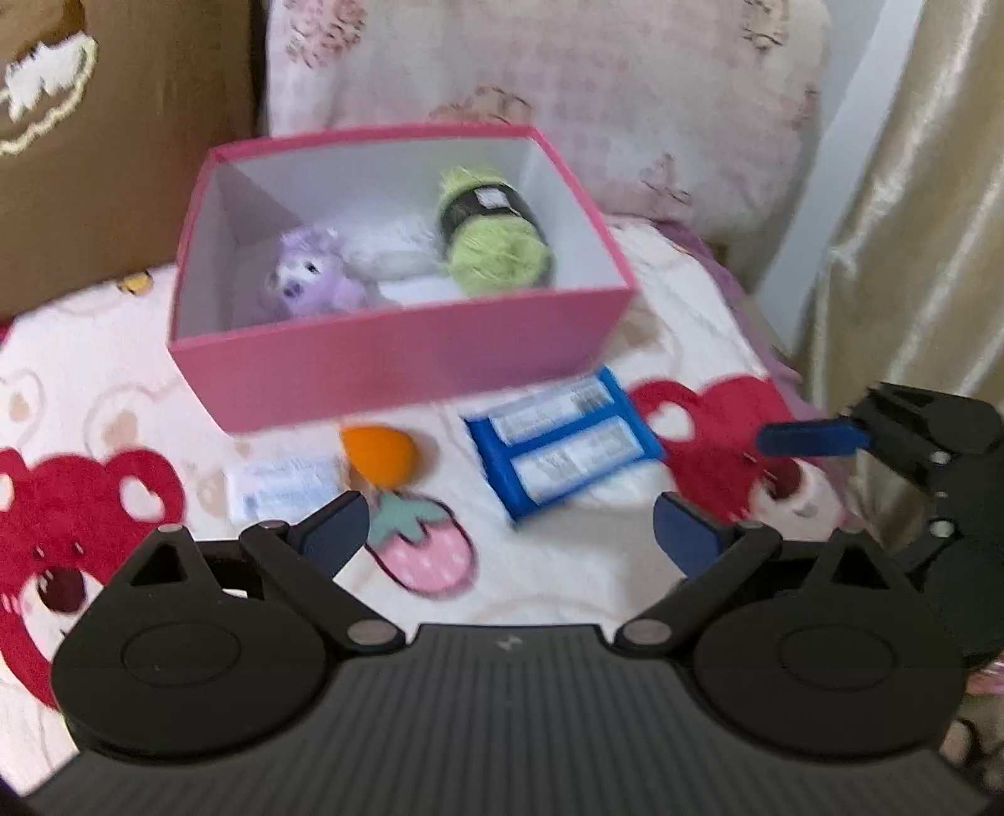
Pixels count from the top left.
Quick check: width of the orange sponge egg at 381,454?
Somewhere near 0.045 metres.
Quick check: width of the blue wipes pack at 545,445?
Somewhere near 0.075 metres.
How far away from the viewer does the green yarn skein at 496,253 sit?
0.338 metres or so.
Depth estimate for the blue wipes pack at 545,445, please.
Roughly 0.317 metres from the viewpoint.
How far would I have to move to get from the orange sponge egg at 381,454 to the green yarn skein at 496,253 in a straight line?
About 0.168 metres apart.
